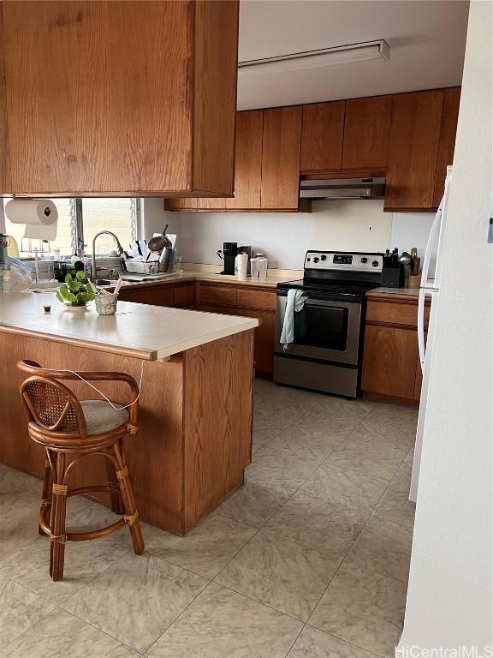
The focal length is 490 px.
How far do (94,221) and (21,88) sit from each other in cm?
253

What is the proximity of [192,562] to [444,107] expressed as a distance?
3.46 metres

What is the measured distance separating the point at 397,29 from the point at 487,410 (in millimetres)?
2202

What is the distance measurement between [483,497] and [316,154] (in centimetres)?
339

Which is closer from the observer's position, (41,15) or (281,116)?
(41,15)

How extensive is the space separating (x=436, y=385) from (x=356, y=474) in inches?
60.9

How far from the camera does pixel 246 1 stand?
7.68ft

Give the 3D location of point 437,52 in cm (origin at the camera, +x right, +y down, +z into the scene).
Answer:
(113, -163, 292)

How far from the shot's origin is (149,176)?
1794 millimetres

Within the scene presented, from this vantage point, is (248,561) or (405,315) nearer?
(248,561)

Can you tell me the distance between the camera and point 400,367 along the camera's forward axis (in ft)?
12.3

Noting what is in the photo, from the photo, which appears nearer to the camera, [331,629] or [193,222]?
[331,629]

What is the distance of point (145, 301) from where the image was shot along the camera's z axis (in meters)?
4.12

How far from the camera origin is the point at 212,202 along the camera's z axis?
477cm

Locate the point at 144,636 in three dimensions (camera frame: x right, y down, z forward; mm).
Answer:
(-342, 1026, 1651)

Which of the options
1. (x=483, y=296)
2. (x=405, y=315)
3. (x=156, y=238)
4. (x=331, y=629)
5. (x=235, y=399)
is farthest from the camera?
(x=156, y=238)

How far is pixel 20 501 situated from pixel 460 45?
133 inches

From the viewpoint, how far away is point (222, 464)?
2.40 meters

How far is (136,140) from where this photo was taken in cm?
180

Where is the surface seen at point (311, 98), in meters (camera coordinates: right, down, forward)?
(0.53, -1.87, 4.02)

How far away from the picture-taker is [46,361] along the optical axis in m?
2.42

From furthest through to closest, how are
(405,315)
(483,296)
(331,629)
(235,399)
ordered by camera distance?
1. (405,315)
2. (235,399)
3. (331,629)
4. (483,296)

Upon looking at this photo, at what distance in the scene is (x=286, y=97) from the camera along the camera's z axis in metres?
3.98
